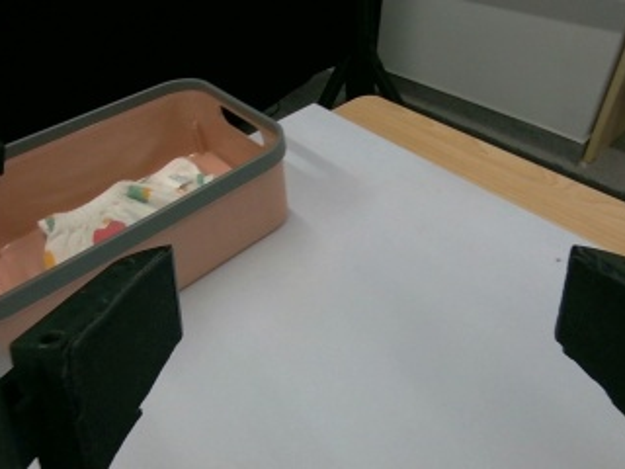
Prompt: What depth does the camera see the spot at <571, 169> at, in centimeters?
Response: ~131.0 cm.

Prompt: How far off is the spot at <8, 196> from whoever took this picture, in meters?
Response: ~0.403 m.

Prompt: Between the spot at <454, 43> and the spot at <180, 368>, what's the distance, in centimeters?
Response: ~148.4 cm.

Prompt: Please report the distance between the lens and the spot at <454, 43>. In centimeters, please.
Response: ~144.3 cm.

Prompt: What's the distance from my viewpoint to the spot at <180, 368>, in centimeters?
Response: ~30.9 cm.

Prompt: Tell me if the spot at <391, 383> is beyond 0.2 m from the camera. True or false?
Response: True.

